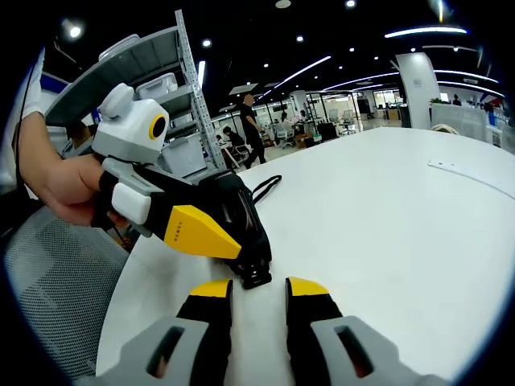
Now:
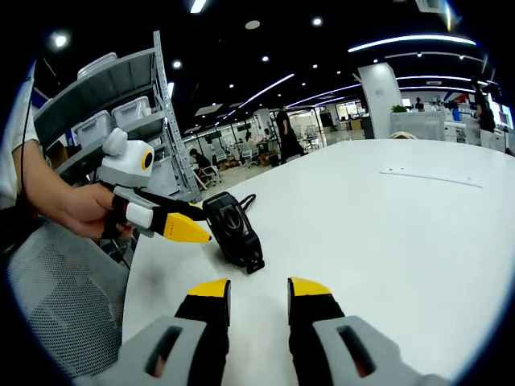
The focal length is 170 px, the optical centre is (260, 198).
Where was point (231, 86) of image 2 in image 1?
[266, 65]
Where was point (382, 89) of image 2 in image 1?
[420, 80]
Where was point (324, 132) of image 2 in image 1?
[361, 118]
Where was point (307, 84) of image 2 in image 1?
[344, 68]
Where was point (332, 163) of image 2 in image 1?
[371, 148]
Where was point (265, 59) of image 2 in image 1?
[299, 39]
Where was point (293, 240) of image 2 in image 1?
[315, 243]
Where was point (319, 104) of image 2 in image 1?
[357, 89]
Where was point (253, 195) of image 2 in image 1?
[279, 177]
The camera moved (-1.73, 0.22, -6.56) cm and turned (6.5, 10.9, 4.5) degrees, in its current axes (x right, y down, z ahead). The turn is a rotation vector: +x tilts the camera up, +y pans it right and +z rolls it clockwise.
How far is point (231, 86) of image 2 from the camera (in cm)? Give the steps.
Match in image 1: (266, 65)
Lens distortion: too large to triangulate
Estimated depth ≈ 394.7 cm
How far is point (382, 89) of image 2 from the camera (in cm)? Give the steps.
Match in image 1: (420, 80)
Lens distortion: too large to triangulate
Estimated depth ≈ 311.2 cm
